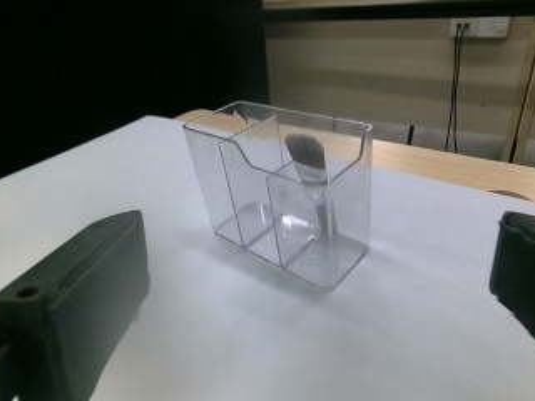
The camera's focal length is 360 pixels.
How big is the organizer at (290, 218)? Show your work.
Physical span ~ 11.8 cm
Edge pixels: (277, 107), (277, 264)
Span in the image = 264 - 107 = 157 px
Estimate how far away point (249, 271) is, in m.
0.27
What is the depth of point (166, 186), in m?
0.40
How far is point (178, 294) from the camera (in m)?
0.26
